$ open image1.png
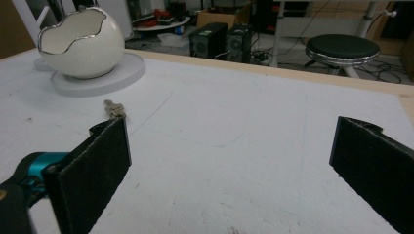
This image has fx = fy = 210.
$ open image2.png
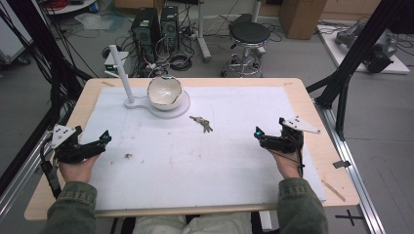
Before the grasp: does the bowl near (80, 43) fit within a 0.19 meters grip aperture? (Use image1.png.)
Yes.
